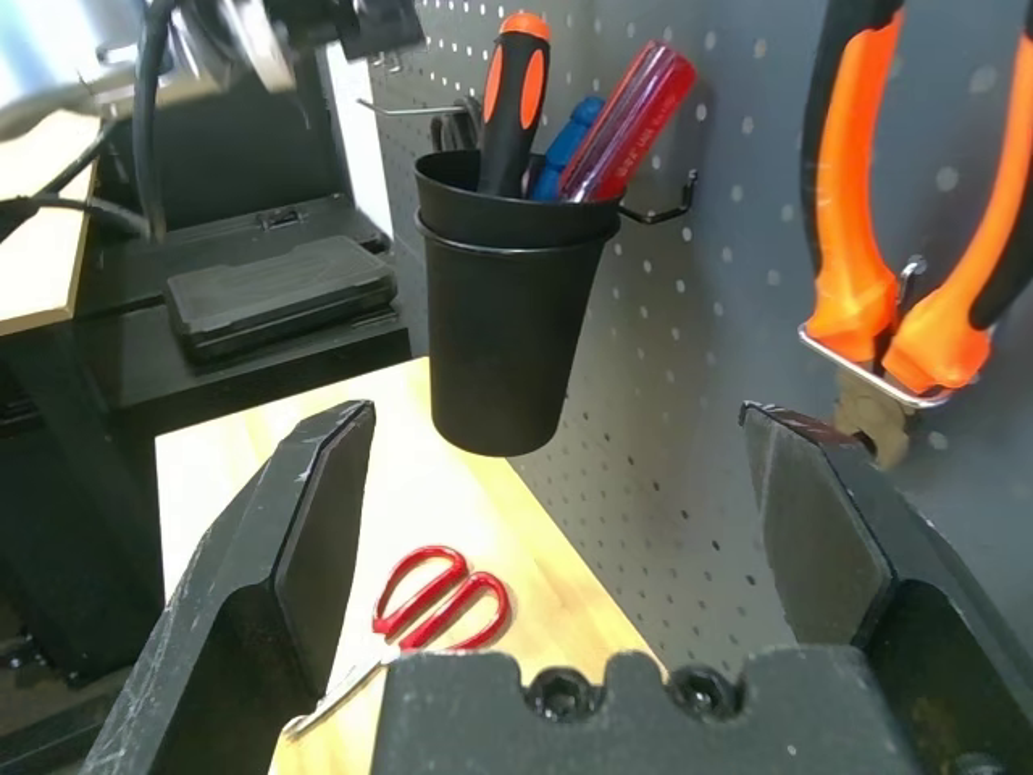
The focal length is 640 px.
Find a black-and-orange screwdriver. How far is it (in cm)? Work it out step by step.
Position in the image: (507, 96)
Edges: (485, 99), (540, 109)
Apparent size = √((540 − 485)² + (109 − 99)²) = 56 px
Actual size ≈ 2.3 cm
Distance = focal length × actual size ÷ apparent size = 640 × 2.3 ÷ 56 = 26.3 cm
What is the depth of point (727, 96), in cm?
23.2
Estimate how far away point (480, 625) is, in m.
0.447
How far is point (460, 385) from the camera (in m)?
0.273
